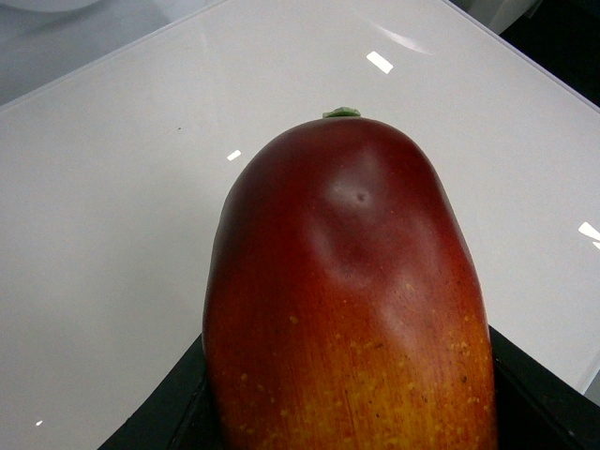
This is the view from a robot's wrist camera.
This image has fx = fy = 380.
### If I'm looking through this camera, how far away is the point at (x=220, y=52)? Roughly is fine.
8 inches or so.

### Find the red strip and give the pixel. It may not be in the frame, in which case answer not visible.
not visible

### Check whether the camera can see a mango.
yes

